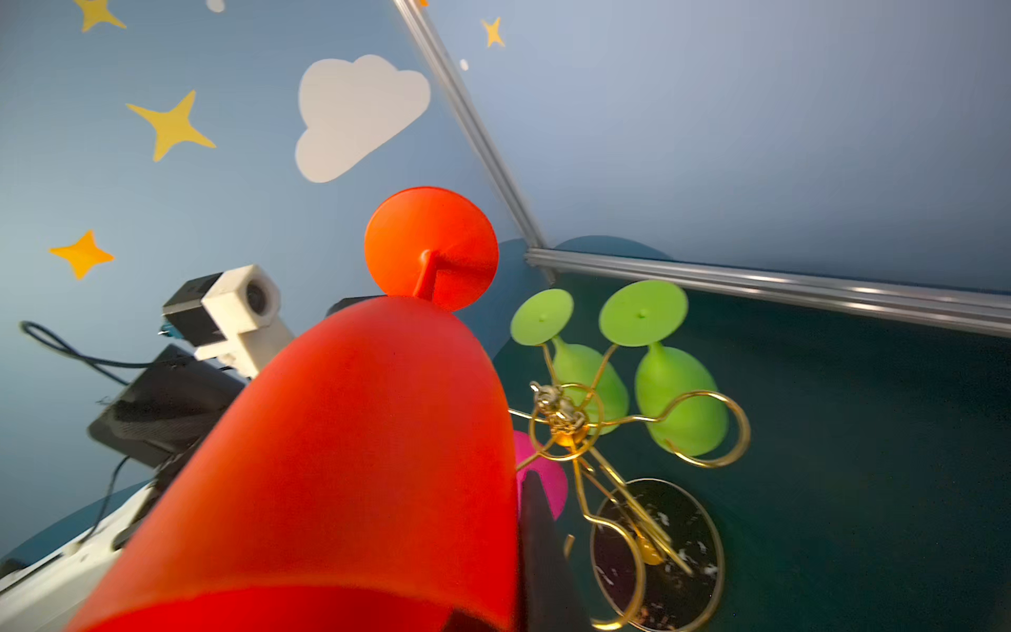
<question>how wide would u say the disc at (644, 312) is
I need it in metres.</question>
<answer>0.077 m</answer>
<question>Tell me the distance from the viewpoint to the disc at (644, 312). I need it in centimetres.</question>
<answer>32.2 cm</answer>
